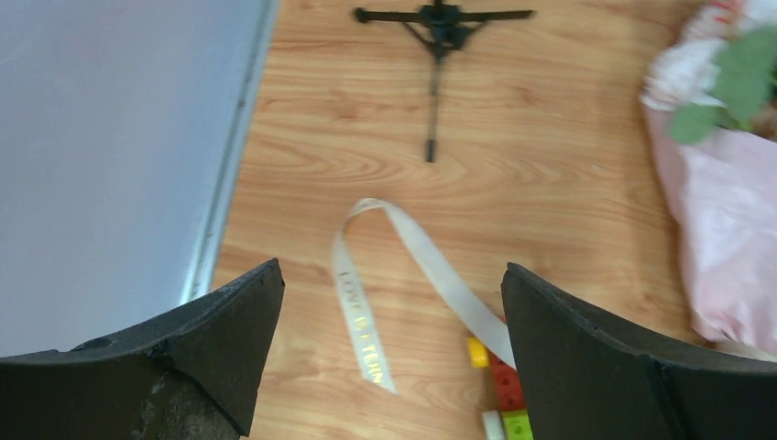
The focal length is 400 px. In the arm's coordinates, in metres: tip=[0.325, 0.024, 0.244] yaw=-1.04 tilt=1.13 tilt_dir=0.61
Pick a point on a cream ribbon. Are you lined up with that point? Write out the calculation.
Cream ribbon: at (481, 321)
Spot straight below the gripper: (429, 297)
Gap right in the image ~ 0.046 m
Gap up in the image ~ -0.020 m
Image right, in the arm's axes = (cos(yaw), sin(yaw)) = (cos(-1.04), sin(-1.04)) = (0.506, -0.862)
Image up, in the arm's axes = (-sin(yaw), cos(yaw)) = (0.862, 0.506)
Move = gap right * image right + gap up * image up = 0.046 * (0.506, -0.862) + (-0.020) * (0.862, 0.506) = (0.006, -0.050) m
Goal = tip + move = (0.325, 0.024) + (0.006, -0.050) = (0.331, -0.026) m
Length of the move = sqrt(0.006**2 + (-0.050)**2) = 0.050 m
Lined up (within 0.02 m)? 0.050 >= 0.02, so no
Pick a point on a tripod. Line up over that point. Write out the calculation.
Tripod: at (441, 17)
Spot straight below the gripper: (429, 297)
Gap right in the image ~ 0.018 m
Gap up in the image ~ 0.235 m
Image right, in the arm's axes = (cos(yaw), sin(yaw)) = (cos(-1.04), sin(-1.04)) = (0.506, -0.862)
Image up, in the arm's axes = (-sin(yaw), cos(yaw)) = (0.862, 0.506)
Move = gap right * image right + gap up * image up = 0.018 * (0.506, -0.862) + 0.235 * (0.862, 0.506) = (0.212, 0.103) m
Goal = tip + move = (0.325, 0.024) + (0.212, 0.103) = (0.537, 0.127) m
Length of the move = sqrt(0.212**2 + 0.103**2) = 0.236 m
Lined up to begin with (within 0.02 m)? 0.236 >= 0.02, so no
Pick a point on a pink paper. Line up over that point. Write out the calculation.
Pink paper: at (716, 173)
Spot straight below the gripper: (429, 297)
Gap right in the image ~ 0.219 m
Gap up in the image ~ 0.088 m
Image right, in the arm's axes = (cos(yaw), sin(yaw)) = (cos(-1.04), sin(-1.04)) = (0.506, -0.862)
Image up, in the arm's axes = (-sin(yaw), cos(yaw)) = (0.862, 0.506)
Move = gap right * image right + gap up * image up = 0.219 * (0.506, -0.862) + 0.088 * (0.862, 0.506) = (0.187, -0.144) m
Goal = tip + move = (0.325, 0.024) + (0.187, -0.144) = (0.512, -0.120) m
Length of the move = sqrt(0.187**2 + (-0.144)**2) = 0.236 m
Lined up to begin with (within 0.02 m)? 0.236 >= 0.02, so no
